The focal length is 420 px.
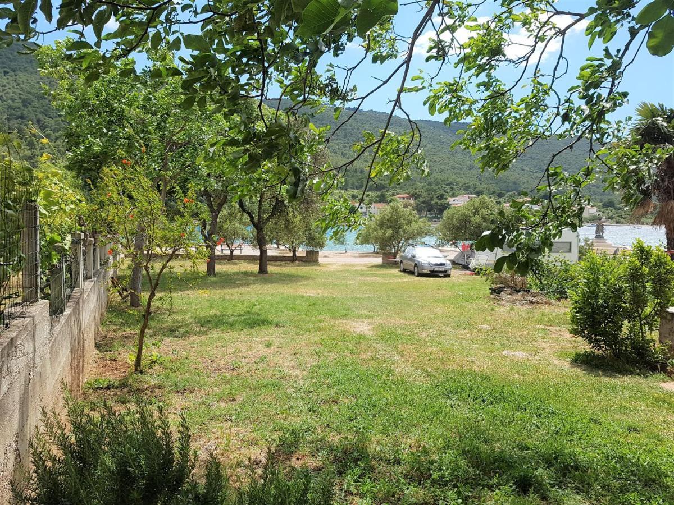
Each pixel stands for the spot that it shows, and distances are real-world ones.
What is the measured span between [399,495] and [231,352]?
4.60 metres

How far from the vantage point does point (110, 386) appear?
16.9ft

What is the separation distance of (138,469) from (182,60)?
184 cm

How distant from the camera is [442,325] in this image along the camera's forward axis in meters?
9.73

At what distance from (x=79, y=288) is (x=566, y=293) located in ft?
43.9

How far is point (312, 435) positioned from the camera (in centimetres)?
399

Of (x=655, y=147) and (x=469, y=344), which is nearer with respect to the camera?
(x=655, y=147)

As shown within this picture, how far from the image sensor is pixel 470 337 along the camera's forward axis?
856 centimetres

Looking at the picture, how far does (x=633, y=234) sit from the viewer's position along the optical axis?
33469 millimetres

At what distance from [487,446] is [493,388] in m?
1.73

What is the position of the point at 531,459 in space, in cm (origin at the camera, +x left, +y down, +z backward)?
(-162, 172, -349)

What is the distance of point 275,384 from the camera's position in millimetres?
5469

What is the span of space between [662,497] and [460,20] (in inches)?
177

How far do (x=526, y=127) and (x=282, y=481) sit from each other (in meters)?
4.33

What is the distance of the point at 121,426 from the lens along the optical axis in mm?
2268

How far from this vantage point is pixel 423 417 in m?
4.42

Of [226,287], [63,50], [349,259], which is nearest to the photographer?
[63,50]

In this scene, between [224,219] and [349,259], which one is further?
[349,259]

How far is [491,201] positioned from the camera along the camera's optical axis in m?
33.9

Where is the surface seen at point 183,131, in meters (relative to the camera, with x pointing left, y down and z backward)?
(3.63, -2.88, -9.94)

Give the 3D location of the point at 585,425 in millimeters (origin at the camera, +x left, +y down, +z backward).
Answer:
(-2503, 1745, -4223)

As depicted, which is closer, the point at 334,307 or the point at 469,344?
the point at 469,344

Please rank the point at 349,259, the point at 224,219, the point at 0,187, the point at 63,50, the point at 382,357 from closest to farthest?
the point at 0,187 → the point at 382,357 → the point at 63,50 → the point at 224,219 → the point at 349,259
